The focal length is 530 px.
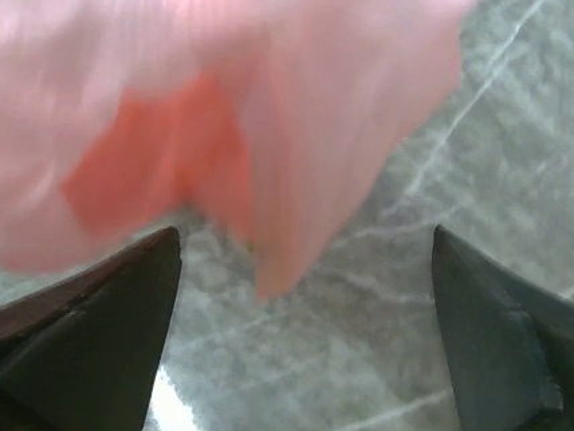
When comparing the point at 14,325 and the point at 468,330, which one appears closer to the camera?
the point at 14,325

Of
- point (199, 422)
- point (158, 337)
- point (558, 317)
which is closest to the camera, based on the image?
point (558, 317)

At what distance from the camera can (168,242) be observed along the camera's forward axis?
14.5 centimetres

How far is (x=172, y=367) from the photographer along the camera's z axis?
1.103ft

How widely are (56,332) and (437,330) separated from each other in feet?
0.872

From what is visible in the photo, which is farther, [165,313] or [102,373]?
[165,313]

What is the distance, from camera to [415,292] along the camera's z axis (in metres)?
0.324

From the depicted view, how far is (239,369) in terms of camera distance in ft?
1.077

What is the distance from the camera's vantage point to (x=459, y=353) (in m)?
0.123

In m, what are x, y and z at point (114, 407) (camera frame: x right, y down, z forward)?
(-0.034, 0.038, 0.110)

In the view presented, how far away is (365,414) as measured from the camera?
30.7cm

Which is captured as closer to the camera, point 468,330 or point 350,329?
point 468,330

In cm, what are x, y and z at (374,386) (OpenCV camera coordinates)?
(5.2, 9.9, 31.1)

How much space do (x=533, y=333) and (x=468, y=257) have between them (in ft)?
0.131

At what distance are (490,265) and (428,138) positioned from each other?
0.839 ft

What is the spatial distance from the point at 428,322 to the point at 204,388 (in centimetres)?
14.0

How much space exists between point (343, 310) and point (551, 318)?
0.249 m

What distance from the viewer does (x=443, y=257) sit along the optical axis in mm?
137

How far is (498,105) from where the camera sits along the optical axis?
0.355m

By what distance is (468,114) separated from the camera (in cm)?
35.7

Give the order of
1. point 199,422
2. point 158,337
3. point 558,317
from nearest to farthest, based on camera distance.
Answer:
point 558,317, point 158,337, point 199,422

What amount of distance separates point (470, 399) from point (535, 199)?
0.253 meters

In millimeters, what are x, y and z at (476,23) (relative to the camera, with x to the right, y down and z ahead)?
(144, -145, 381)
